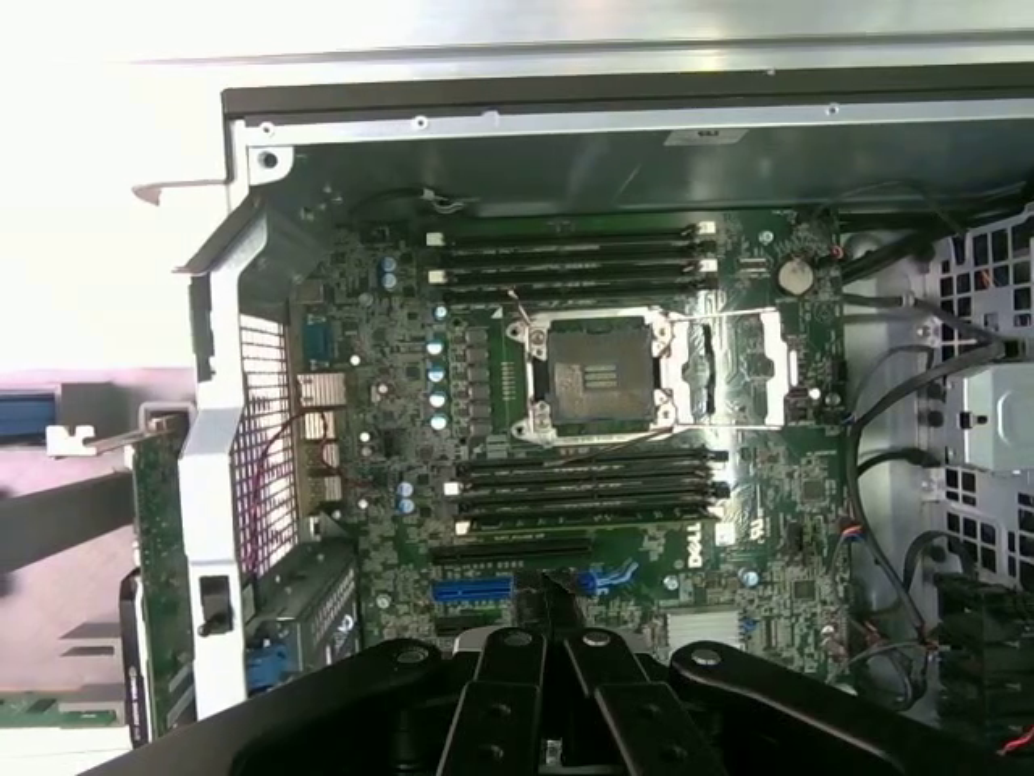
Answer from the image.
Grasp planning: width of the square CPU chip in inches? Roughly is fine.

2

